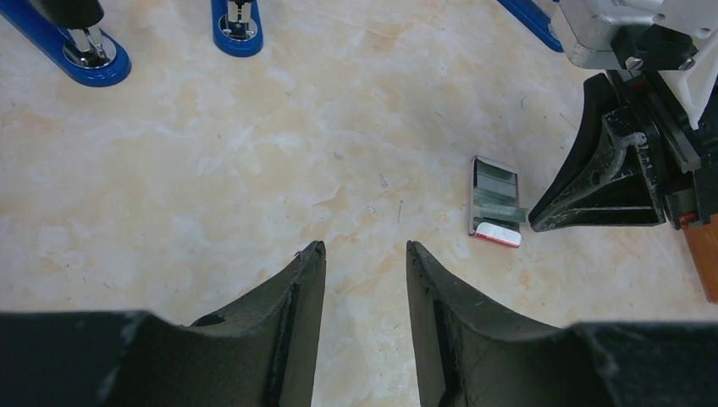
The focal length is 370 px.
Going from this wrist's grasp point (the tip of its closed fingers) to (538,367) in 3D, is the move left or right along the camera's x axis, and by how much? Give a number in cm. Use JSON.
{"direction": "right", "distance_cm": 2.1}

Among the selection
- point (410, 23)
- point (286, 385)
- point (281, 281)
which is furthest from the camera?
point (410, 23)

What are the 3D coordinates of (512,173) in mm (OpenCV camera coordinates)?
(123, -25, 303)

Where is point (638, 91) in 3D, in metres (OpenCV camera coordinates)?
(0.138, -0.056, 0.182)

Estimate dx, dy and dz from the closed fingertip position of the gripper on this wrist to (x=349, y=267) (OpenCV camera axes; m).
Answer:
(-0.010, 0.022, 0.090)

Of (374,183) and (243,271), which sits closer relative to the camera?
(243,271)

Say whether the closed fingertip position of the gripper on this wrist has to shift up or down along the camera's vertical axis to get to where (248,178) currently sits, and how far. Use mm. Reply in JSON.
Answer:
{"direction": "up", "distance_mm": 36}

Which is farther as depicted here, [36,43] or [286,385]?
[36,43]

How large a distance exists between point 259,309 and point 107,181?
190 millimetres

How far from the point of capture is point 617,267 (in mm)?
312

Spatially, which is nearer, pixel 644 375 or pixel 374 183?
pixel 644 375

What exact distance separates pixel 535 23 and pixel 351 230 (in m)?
0.341

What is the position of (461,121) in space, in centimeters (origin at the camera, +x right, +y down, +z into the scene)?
(8.5, -7.2, 32.3)

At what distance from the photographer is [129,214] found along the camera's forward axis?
0.211 m

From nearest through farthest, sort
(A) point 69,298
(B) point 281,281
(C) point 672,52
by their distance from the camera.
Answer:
(B) point 281,281, (C) point 672,52, (A) point 69,298

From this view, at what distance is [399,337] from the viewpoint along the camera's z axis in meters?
0.231

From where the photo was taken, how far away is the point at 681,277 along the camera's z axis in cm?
33.2

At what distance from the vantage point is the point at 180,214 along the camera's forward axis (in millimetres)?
220

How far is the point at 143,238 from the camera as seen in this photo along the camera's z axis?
0.685 ft

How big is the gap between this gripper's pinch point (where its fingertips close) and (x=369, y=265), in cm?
9.7

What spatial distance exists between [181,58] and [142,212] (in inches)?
4.72

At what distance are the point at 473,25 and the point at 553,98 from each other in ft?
0.372

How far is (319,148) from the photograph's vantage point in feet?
0.879

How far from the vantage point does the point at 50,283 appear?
187 millimetres

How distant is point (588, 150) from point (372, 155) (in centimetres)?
14.3

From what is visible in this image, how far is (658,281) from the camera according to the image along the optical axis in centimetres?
32.1

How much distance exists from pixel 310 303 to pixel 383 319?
14.0 centimetres
